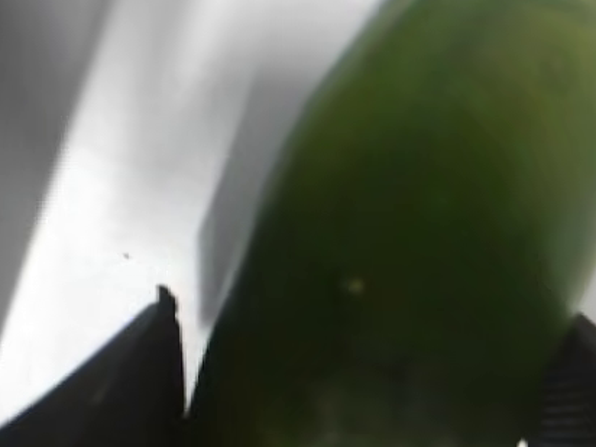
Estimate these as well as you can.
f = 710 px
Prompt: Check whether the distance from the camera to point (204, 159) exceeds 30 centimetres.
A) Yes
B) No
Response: B

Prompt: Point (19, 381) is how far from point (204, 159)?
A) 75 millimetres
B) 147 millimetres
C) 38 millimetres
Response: A

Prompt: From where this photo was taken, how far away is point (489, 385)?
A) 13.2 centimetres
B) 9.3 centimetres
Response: B

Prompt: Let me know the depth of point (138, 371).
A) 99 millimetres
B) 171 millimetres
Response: A

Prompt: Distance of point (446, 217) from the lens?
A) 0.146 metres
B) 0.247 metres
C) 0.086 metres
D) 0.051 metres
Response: C

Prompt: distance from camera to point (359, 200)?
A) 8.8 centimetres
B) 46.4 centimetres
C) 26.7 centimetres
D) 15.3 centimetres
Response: A

